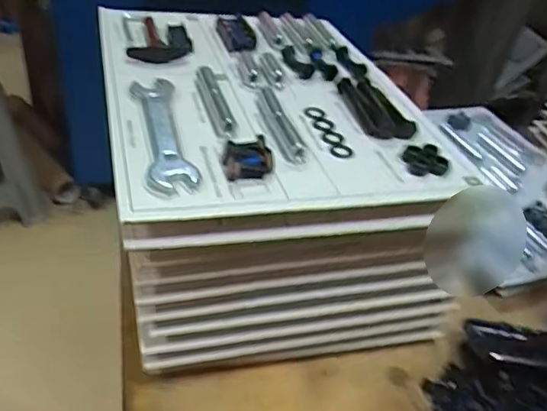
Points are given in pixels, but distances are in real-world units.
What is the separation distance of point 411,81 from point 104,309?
4.389 ft

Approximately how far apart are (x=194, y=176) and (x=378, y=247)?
0.15 meters

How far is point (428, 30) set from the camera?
2023mm

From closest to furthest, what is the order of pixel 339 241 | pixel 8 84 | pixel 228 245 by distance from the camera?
1. pixel 228 245
2. pixel 339 241
3. pixel 8 84

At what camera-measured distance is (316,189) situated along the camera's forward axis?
0.37 meters

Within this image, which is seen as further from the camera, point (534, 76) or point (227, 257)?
point (534, 76)

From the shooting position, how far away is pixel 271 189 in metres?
0.36

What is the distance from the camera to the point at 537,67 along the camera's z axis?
2432 millimetres

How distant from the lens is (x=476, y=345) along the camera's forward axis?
0.44 meters

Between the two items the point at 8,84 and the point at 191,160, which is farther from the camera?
the point at 8,84

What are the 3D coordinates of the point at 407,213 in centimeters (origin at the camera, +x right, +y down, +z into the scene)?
(9.9, 0.6, 38.7)

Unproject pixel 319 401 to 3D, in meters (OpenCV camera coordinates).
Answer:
(0.038, 0.163, 0.437)

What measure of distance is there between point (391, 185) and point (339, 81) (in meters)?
0.17

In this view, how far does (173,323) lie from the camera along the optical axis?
385mm

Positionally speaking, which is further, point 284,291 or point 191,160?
point 284,291

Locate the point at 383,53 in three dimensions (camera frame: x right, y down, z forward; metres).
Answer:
(0.386, -0.535, 1.843)

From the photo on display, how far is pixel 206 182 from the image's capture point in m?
0.36

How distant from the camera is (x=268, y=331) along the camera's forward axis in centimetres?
42.3

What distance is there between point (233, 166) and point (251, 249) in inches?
2.34

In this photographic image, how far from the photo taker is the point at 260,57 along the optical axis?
1.764 feet

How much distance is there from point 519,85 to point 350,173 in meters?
2.38

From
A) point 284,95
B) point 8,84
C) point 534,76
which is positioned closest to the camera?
point 284,95

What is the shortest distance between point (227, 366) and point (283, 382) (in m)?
0.05
